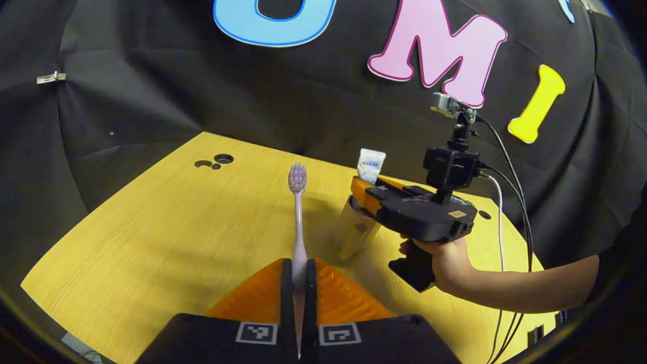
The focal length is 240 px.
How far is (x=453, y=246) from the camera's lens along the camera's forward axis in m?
0.22

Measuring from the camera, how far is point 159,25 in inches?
13.93

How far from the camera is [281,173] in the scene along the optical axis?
57.5 cm

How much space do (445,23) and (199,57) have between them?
62.1cm

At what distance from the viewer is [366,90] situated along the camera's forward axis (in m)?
0.53

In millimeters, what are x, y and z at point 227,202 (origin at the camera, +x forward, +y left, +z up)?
(431, 186, -49)

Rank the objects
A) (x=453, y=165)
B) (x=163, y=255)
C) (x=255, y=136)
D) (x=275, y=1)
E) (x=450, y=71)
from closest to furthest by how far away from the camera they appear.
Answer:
(x=453, y=165) < (x=163, y=255) < (x=275, y=1) < (x=450, y=71) < (x=255, y=136)

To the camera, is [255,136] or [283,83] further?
[255,136]

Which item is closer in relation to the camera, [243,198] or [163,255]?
[163,255]

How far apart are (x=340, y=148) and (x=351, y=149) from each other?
0.03 m

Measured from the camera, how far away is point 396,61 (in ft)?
1.53

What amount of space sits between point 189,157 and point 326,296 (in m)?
0.55

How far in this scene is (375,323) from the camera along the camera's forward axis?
0.07 metres

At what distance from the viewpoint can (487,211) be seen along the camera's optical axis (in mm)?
668

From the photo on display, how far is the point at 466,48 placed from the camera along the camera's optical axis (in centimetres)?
42.3

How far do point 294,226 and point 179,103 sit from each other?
48.7 centimetres

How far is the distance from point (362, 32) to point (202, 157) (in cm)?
51.3

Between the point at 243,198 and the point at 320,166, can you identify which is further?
the point at 320,166

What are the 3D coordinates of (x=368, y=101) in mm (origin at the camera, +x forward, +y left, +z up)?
(548, -115, 223)

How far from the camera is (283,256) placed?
14.31 inches

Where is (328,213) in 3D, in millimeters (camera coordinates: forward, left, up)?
(493, -11, -76)

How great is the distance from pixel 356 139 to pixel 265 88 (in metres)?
0.28

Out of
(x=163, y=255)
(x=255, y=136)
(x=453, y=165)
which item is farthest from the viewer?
(x=255, y=136)
